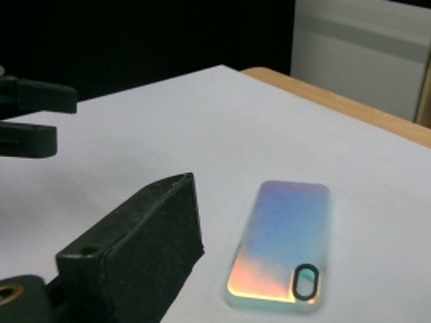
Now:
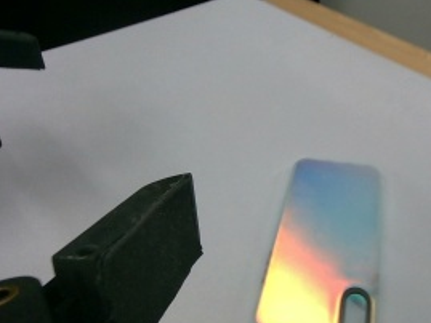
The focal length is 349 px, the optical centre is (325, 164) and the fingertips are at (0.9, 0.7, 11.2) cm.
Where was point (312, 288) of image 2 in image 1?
[272, 265]
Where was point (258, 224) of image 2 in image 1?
[230, 225]
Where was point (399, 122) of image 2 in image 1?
[348, 155]
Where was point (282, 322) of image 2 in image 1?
[248, 289]
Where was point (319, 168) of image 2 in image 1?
[281, 186]
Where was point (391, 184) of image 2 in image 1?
[340, 199]
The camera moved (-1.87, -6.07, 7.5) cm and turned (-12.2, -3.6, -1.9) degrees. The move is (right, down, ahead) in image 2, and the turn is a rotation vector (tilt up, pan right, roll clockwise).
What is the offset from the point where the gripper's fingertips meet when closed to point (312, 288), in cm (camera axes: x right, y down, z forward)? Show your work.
In image 1: (272, 265)
Lens distortion: small
Corrected for the turn = (272, 265) rotated by (12.2, 3.6, 1.9) degrees = (294, 186)
Shift in y = 186 - 288 = -102 px
Pixels from centre = 186 - 164 = 22 px
Depth = (focal length · move down - pixels from centre · move ahead) / shift = (349 · (-6.07) - 22 · 7.5) / (-102) = (-2118.43 - 165) / (-102) = -2283.43 / (-102) = 22.4 cm
Right of the camera = (x - centre x) · depth / focal length = (312 - 325) · 22.4 / 349 = -0.8 cm
Down from the camera = (y - centre y) · depth / focal length = (288 - 164) · 22.4 / 349 = 8.0 cm
From the fingertips = (right, down, depth) - fingertips = (-0.8, 8.0, 22.4) - (0.9, 0.7, 11.2) = (-1.7, 7.3, 11.2) cm
Between the fingers? no
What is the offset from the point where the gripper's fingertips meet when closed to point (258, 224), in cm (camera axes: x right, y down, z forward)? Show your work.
In image 1: (230, 225)
Lens distortion: small
Corrected for the turn = (230, 225) rotated by (12.2, 3.6, 1.9) degrees = (254, 147)
Shift in y = 147 - 224 = -77 px
Pixels from centre = 147 - 164 = -17 px
Depth = (focal length · move down - pixels from centre · move ahead) / shift = (349 · (-6.07) - (-17) · 7.5) / (-77) = (-2118.43 - (-127.5)) / (-77) = -1990.93 / (-77) = 25.9 cm
Right of the camera = (x - centre x) · depth / focal length = (258 - 325) · 25.9 / 349 = -5.0 cm
Down from the camera = (y - centre y) · depth / focal length = (224 - 164) · 25.9 / 349 = 4.5 cm
From the fingertips = (right, down, depth) - fingertips = (-5.0, 4.5, 25.9) - (0.9, 0.7, 11.2) = (-5.9, 3.8, 14.7) cm
Between the fingers? no
